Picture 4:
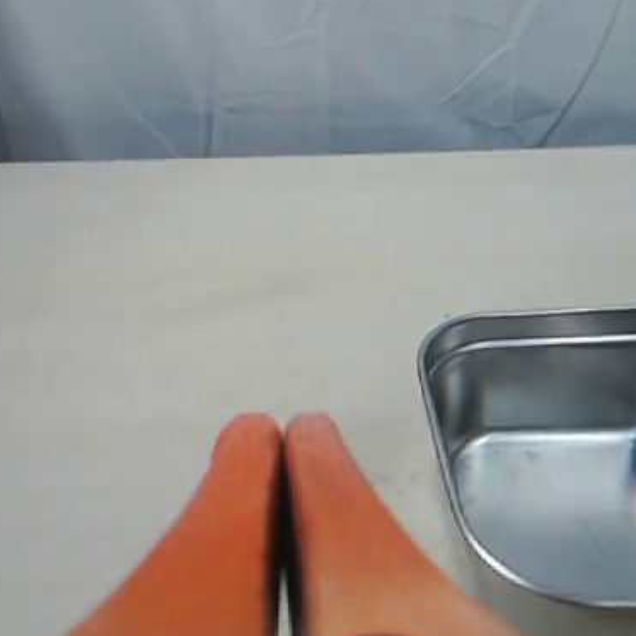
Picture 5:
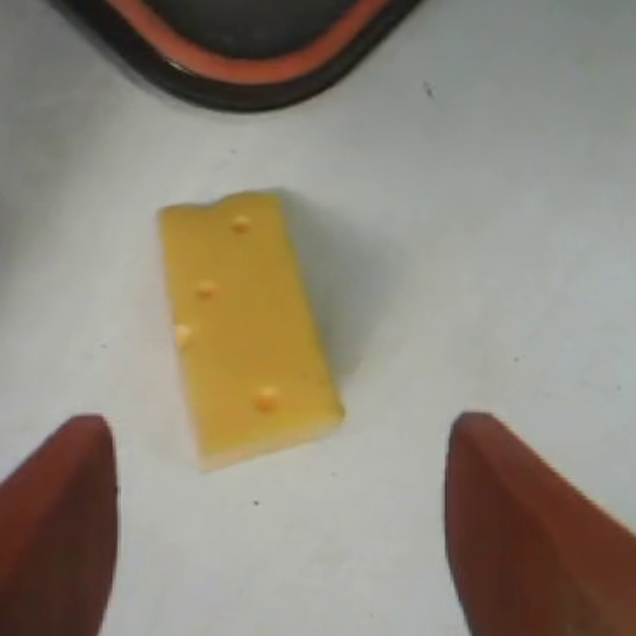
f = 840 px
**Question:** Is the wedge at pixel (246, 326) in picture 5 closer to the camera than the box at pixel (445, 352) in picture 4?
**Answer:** Yes

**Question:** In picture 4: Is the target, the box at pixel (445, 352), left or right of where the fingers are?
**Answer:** Right

